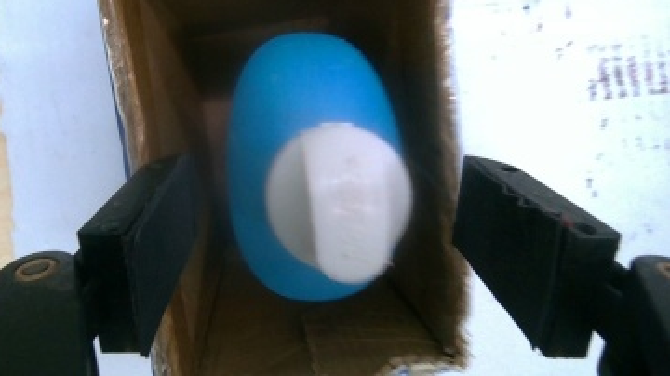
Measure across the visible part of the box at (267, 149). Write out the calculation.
Real size ≈ 9.6 cm
Edge pixels: (128, 159), (455, 136)
Apparent size = √((455 - 128)² + (159 - 136)²) = 328 px
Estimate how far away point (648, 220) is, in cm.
30.3
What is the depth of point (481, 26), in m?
0.286
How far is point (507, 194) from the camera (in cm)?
7.9
